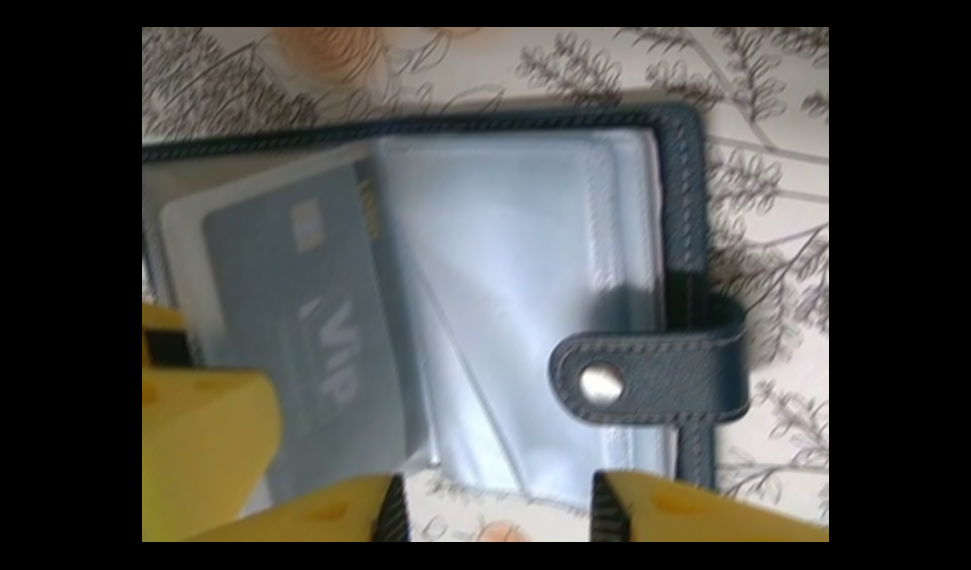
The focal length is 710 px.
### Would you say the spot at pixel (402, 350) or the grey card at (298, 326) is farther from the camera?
spot at pixel (402, 350)

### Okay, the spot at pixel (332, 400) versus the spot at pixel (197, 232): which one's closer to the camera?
spot at pixel (197, 232)

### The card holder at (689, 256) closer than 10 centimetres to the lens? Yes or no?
no

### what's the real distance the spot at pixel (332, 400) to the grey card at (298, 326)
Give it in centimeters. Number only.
2.2

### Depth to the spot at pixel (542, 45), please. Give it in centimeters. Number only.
15.2

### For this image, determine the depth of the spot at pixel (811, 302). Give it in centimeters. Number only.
14.4

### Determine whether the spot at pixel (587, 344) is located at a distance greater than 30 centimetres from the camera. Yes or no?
no

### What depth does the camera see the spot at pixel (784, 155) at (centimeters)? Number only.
13.6

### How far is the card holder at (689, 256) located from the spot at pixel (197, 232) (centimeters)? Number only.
9.9

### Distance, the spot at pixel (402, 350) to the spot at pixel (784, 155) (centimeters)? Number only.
10.6

